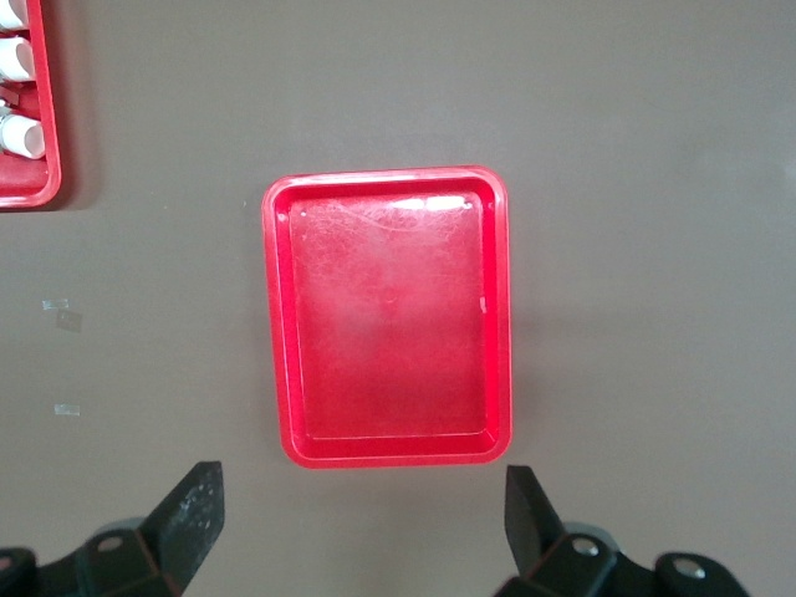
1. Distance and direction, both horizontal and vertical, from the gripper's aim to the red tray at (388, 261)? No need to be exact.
0 cm right / 6 cm up.
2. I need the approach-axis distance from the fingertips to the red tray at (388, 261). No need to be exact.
40 cm.
